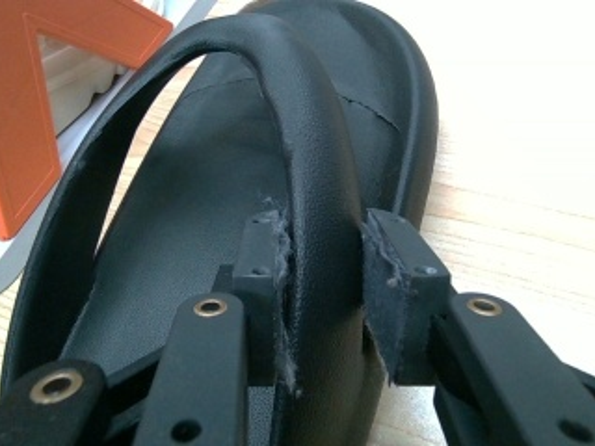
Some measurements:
How far do you reckon point 118,41 is from point 525,207? (Unit: mm) Roughly is fine.
About 196 millimeters
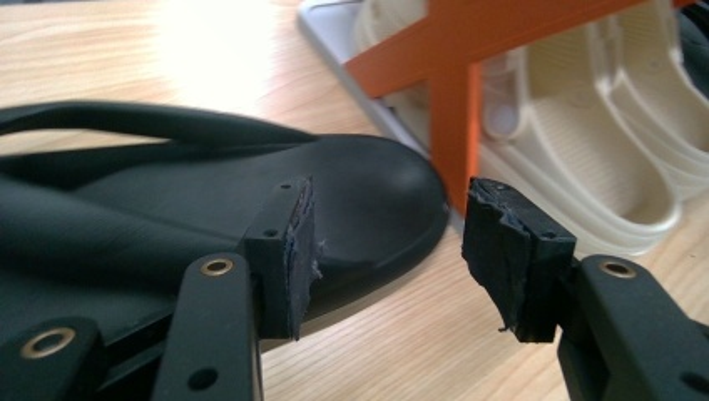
How far do you reckon point 219,47 is from point 336,199? (Unit: mm) Roughly is fine.
About 155 millimeters
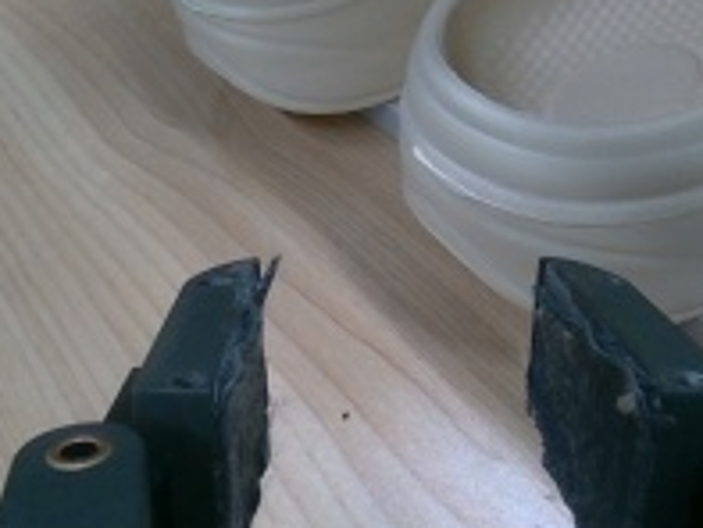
How far do you reckon point 380,522 is from point 658,426? (Unit: mm) Roughly is fine.
About 106 millimeters
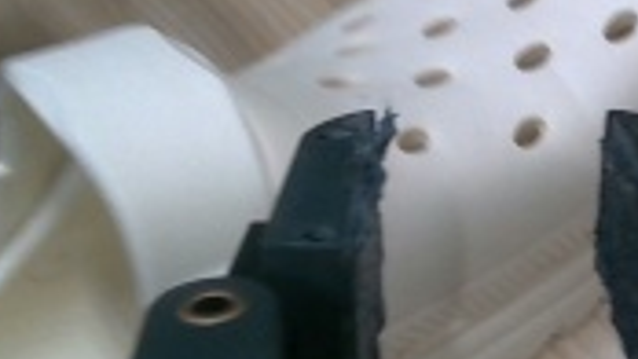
How far do you reckon point 207,203 is from point 551,5? (Unit: mm) Roughly is fine.
About 93 millimeters
